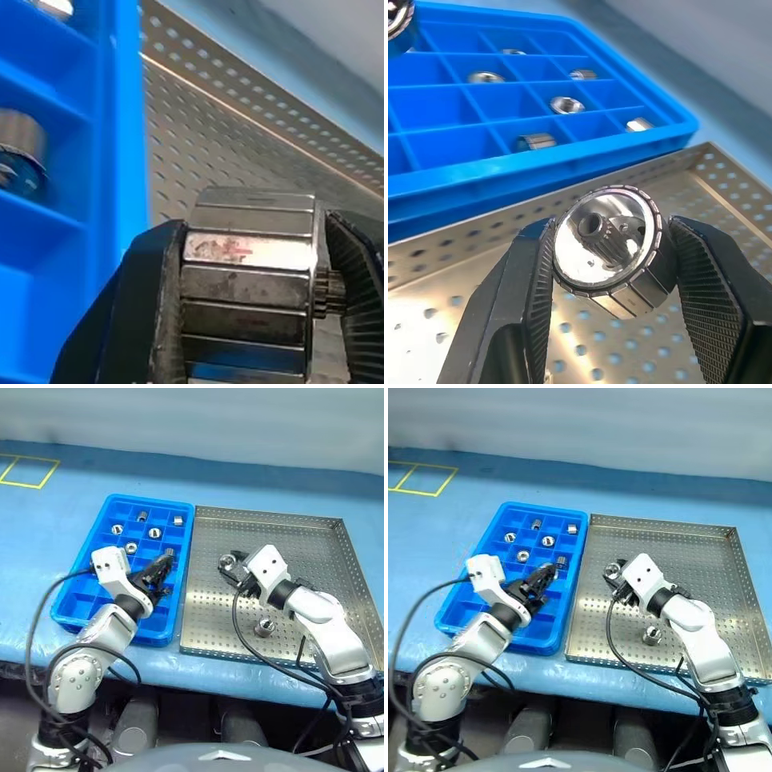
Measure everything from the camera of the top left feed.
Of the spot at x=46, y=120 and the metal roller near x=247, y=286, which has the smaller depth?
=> metal roller near x=247, y=286
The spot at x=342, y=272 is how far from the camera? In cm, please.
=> 8.9
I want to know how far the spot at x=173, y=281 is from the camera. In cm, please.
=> 8.3
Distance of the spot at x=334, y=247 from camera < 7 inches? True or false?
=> true
